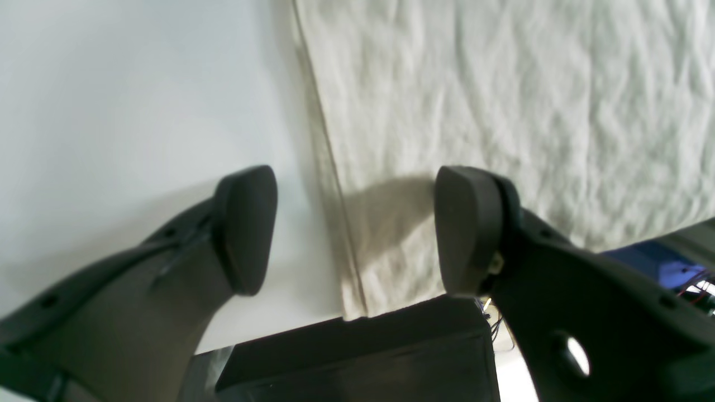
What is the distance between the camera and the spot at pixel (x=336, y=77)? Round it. 0.10 meters.
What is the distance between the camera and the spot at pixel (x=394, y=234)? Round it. 0.13 meters.
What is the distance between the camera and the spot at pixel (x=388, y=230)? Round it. 0.12 meters.
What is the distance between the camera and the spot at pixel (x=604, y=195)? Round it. 0.13 meters.
